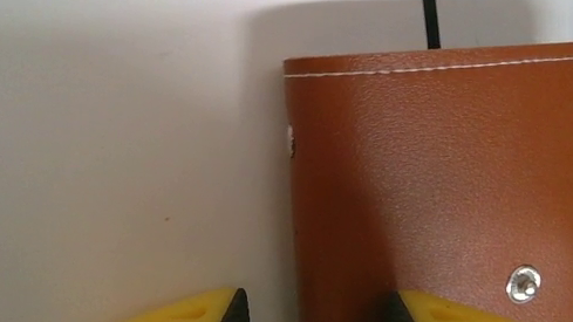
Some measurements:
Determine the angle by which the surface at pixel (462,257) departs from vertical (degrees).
80
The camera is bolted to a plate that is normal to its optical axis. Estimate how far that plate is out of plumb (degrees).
67
